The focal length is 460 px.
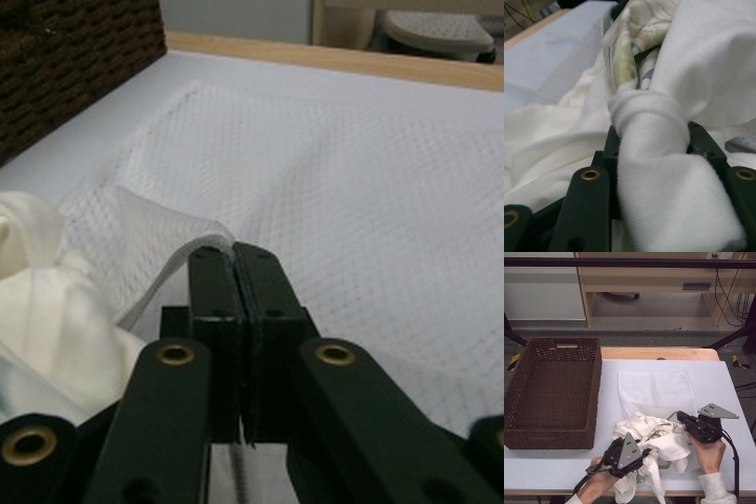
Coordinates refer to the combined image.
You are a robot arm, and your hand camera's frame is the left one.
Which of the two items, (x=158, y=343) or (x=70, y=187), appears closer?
(x=158, y=343)

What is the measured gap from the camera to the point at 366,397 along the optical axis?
0.06 m

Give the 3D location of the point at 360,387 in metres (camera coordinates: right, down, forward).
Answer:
(0.015, 0.019, 0.065)

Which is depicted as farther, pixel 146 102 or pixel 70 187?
pixel 146 102

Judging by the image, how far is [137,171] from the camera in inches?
11.73

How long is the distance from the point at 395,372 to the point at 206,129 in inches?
8.58

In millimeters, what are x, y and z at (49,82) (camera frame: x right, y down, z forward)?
(-153, -129, 328)

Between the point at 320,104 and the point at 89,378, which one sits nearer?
the point at 89,378

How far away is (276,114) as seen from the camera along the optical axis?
339 millimetres

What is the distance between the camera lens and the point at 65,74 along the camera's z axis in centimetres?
33.9

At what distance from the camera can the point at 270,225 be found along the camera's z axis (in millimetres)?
251

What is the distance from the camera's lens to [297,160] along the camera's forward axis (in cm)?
29.5

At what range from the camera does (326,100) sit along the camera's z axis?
13.78 inches

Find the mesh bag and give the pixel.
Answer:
(395, 198)

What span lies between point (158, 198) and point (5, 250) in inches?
5.10

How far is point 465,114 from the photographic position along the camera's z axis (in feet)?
1.06

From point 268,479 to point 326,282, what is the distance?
96mm
